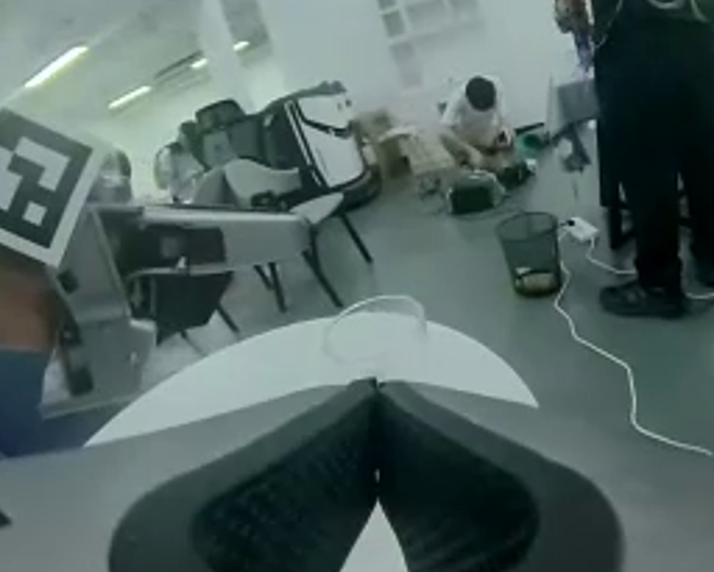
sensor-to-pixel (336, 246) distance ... 3.64 m
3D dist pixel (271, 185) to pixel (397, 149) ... 2.55 m
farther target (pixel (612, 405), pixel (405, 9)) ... pixel (405, 9)
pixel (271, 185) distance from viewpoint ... 2.74 m
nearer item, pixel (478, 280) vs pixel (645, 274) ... pixel (645, 274)
